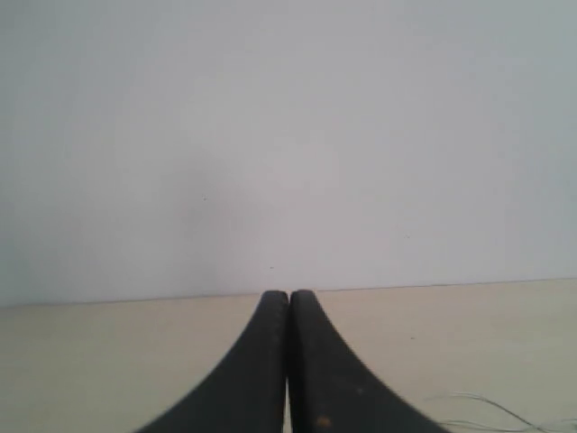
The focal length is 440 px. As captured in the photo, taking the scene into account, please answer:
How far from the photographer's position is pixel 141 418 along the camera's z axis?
0.47 metres

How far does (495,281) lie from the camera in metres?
0.68

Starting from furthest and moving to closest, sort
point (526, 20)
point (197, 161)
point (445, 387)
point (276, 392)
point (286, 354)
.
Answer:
point (197, 161), point (526, 20), point (445, 387), point (286, 354), point (276, 392)

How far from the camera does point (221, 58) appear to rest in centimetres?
62.0

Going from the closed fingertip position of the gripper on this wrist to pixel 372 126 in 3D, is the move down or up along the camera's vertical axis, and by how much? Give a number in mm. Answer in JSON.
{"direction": "up", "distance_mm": 132}

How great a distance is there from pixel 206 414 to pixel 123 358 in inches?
22.98

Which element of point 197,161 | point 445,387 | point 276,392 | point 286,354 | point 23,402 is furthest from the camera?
point 197,161

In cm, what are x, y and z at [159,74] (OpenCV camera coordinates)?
(-18.4, -17.9, 64.2)

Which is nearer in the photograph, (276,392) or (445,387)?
(276,392)

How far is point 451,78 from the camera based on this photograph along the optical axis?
59.3 cm

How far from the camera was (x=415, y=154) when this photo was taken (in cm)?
62.8

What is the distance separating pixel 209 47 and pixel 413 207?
36.8cm

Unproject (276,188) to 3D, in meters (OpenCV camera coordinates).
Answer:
(-0.016, -0.015, 0.661)

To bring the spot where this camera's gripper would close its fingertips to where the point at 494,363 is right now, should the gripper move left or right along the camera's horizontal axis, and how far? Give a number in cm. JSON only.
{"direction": "right", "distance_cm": 22.9}

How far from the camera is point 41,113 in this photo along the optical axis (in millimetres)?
682

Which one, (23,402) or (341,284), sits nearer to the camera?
(23,402)

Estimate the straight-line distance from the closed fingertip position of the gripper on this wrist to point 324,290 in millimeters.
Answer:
593

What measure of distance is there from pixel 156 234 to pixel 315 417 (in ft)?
2.22

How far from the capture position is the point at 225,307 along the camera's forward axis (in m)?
0.68

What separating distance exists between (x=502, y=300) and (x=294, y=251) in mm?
302

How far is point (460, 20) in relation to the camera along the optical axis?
573 millimetres

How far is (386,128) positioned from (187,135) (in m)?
0.29

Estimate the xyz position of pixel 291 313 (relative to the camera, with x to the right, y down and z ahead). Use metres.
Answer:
(0.001, 0.026, 0.100)

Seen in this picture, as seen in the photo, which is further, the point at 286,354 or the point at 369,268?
the point at 369,268

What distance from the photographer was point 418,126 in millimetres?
615

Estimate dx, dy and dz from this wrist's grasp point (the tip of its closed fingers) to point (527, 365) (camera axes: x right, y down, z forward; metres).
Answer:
(0.261, 0.149, 0.366)

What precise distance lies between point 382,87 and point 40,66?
50.0 cm
